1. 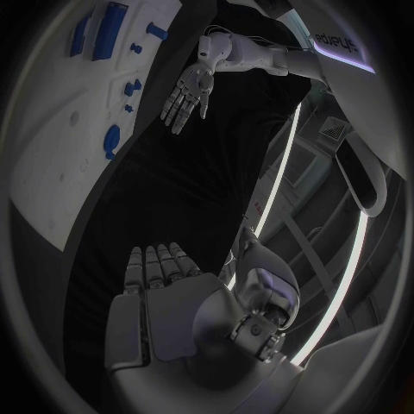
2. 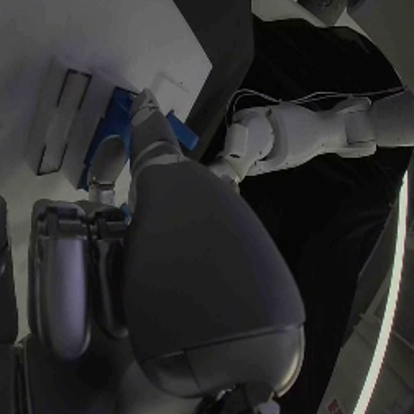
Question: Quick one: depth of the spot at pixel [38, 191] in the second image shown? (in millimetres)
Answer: 121 mm.

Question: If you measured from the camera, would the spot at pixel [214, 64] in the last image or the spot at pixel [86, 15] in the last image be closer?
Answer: The closer one is the spot at pixel [86, 15] in the last image.

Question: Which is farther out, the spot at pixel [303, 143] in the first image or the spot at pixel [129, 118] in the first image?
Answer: The spot at pixel [303, 143] in the first image is more distant.

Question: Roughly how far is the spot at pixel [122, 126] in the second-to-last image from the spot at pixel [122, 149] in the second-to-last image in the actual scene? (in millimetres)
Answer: I get 112 mm.

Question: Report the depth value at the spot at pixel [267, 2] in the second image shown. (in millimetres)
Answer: Somewhere near 1322 mm.

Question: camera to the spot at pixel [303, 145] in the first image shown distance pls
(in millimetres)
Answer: It's about 1781 mm away.

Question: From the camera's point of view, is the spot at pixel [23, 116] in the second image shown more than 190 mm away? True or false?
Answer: false

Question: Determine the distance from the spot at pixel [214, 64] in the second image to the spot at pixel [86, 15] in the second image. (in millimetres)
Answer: I'd say 282 mm.

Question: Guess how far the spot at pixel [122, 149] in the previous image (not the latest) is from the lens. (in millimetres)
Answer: Roughly 358 mm.

